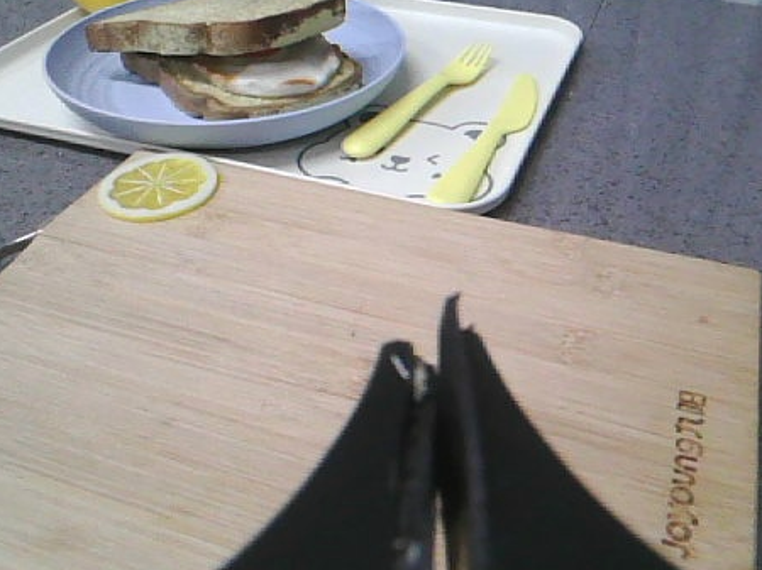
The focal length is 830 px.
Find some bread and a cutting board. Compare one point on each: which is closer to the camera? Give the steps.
Bread: pixel (248, 19), depth ≈ 47.0 cm
Cutting board: pixel (105, 422), depth ≈ 30.9 cm
Depths: 30.9 < 47.0
Answer: cutting board
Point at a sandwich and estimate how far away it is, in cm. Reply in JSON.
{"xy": [232, 53], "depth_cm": 47.3}
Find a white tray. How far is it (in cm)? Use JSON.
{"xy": [4, 92], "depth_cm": 54.9}
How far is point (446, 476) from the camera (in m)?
0.093
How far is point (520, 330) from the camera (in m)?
0.344
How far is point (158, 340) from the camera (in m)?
0.343
